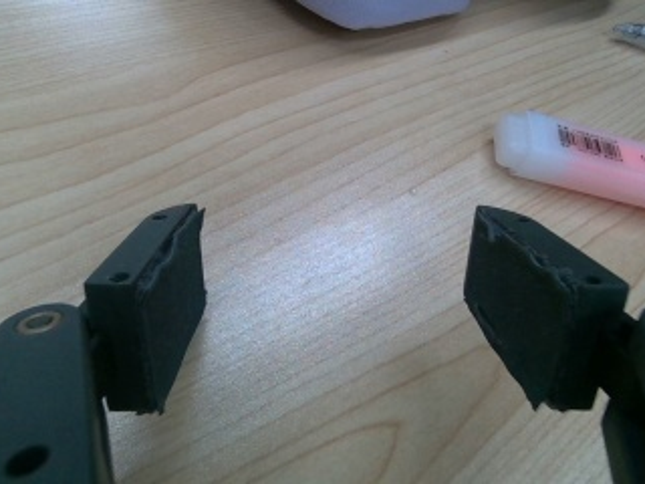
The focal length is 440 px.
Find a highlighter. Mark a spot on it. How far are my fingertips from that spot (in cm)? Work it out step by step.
Where the fingertips would meet: pixel (347, 250), depth ≈ 11.2 cm
Highlighter: pixel (559, 154), depth ≈ 14.6 cm
Ahead = object depth − fingertip depth = 14.6 − 11.2 = 3.4 cm
Right of the fingertips ≈ 7.4 cm
Down from the fingertips ≈ -3.1 cm
Straight-line distance = √(ahead² + right² + down²) = √(3.4² + 7.4² + (-3.1)²) = 8.7 cm
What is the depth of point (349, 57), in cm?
17.5
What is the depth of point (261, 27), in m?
0.175
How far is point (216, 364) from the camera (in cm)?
10.6
